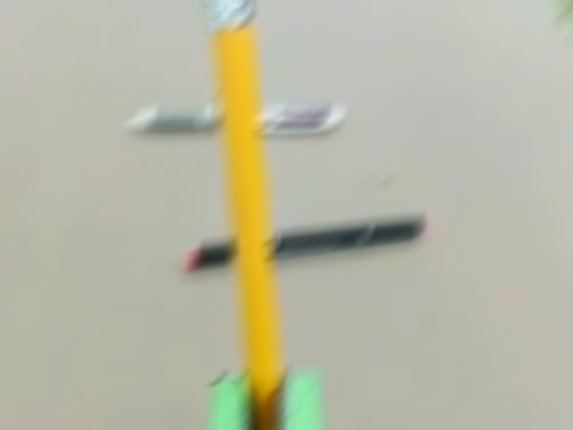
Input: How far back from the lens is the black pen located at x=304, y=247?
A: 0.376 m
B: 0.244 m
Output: A
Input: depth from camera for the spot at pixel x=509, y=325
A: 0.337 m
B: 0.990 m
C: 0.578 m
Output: A
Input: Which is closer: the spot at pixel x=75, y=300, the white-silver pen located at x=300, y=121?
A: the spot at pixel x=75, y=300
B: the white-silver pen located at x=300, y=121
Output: A
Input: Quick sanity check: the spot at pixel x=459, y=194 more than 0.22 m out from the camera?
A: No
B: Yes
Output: B
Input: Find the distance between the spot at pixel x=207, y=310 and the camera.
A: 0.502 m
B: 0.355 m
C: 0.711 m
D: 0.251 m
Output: B
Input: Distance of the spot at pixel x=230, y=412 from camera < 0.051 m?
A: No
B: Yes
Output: A
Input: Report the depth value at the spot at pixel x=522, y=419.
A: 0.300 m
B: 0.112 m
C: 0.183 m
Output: A
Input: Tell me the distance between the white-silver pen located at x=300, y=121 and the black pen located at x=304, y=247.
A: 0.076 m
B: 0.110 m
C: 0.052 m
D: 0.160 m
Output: B
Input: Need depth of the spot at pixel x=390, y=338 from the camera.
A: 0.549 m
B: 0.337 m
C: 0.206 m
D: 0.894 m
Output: B
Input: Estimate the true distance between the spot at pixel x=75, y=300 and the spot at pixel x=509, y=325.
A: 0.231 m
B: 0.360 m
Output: A
